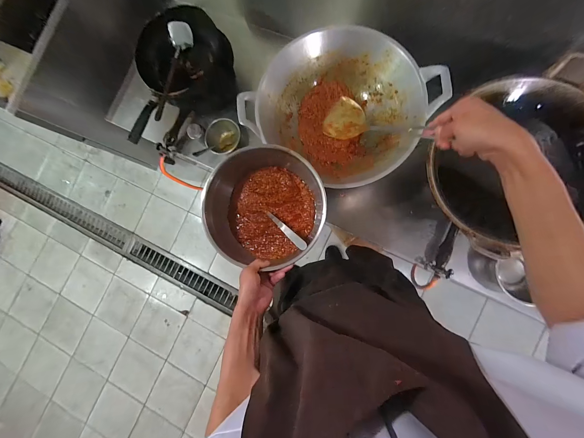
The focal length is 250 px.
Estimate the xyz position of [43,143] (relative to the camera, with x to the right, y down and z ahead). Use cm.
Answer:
(-174.7, -53.4, 172.4)

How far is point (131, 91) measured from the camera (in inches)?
38.44

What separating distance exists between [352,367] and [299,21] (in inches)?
45.47

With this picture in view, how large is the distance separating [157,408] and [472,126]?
2.186 m

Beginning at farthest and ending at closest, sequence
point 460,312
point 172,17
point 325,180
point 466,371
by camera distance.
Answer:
1. point 460,312
2. point 172,17
3. point 325,180
4. point 466,371

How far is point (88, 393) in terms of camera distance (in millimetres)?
1688

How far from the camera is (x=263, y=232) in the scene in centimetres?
59.5

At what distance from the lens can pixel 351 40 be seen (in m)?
0.675

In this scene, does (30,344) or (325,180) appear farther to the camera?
(30,344)

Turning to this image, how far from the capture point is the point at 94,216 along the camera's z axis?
1.756 metres

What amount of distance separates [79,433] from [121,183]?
69.75 inches

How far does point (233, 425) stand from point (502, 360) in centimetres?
26.2

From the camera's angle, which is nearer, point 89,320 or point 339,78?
point 339,78

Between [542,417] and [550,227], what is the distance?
223mm

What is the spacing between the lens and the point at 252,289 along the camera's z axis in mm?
457

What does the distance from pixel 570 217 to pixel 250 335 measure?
47.3 centimetres

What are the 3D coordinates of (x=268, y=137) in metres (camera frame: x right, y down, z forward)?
(-0.064, -0.218, 0.658)

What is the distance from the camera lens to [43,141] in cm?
172.6

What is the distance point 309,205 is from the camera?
580 millimetres

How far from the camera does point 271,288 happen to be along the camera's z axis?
0.504 meters

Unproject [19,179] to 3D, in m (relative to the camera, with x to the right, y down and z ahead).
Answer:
(-2.070, -0.303, 1.865)

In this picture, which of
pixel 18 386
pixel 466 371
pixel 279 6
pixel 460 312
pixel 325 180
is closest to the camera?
pixel 466 371
